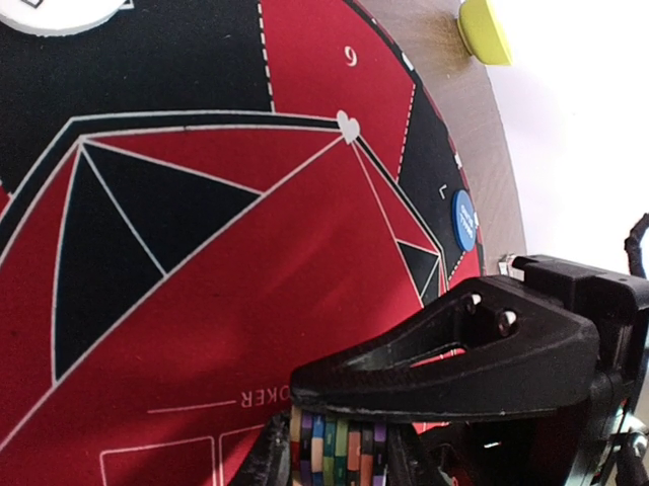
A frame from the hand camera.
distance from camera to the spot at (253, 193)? Roughly 10.6 cm.
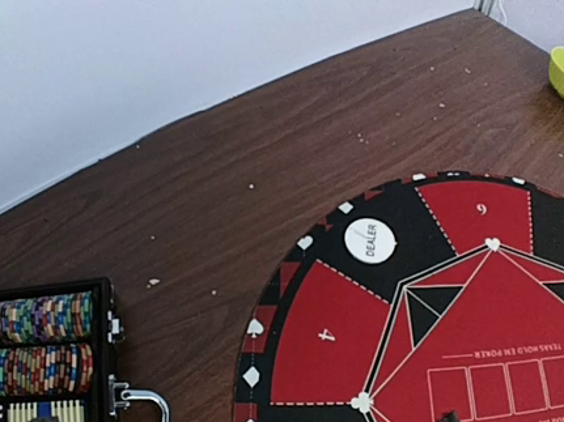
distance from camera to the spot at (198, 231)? Roughly 40.7 cm.
